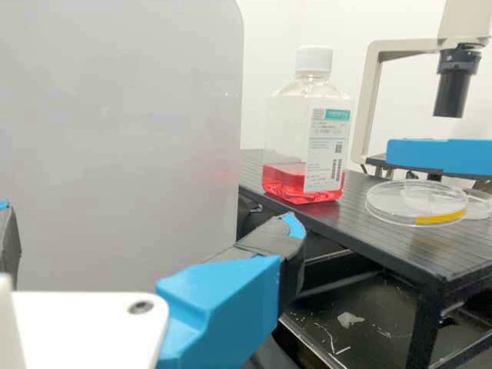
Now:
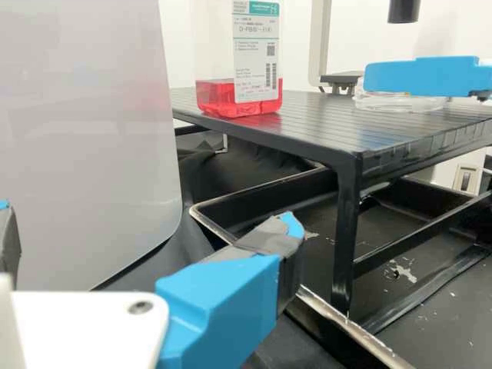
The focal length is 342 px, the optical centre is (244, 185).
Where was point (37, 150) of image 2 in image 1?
[134, 227]
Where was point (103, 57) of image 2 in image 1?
[196, 147]
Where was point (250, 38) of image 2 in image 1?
[322, 138]
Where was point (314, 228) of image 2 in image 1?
[358, 313]
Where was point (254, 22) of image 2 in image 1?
[327, 125]
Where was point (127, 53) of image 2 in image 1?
[214, 142]
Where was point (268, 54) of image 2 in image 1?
[336, 152]
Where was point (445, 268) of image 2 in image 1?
out of view
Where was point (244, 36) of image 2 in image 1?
[318, 137]
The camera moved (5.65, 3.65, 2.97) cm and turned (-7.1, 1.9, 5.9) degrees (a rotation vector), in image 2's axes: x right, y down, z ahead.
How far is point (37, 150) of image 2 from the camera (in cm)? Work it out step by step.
Same point in image 1: (134, 227)
Lens distortion: small
With the camera's turn undone = (134, 227) rotated by (7.1, -1.9, -5.9) degrees = (125, 196)
Parallax in x = 125 - 37 = 88 px
Pixels from centre = 125 - 244 = -119 px
Depth = (focal length × move right - pixels from centre × move ahead) / parallax = (342 × 5.65 - (-119) × 2.97) / 88 = (1932.3 - (-353.43)) / 88 = 2285.73 / 88 = 26.0 cm
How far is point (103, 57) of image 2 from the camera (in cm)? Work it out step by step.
Same point in image 1: (196, 147)
Lens distortion: small
With the camera's turn undone = (196, 147) rotated by (7.1, -1.9, -5.9) degrees = (177, 109)
Parallax in x = 177 - 103 = 74 px
Pixels from centre = 177 - 244 = -67 px
Depth = (focal length × move right - pixels from centre × move ahead) / parallax = (342 × 5.65 - (-67) × 2.97) / 74 = (1932.3 - (-198.99)) / 74 = 2131.29 / 74 = 28.8 cm
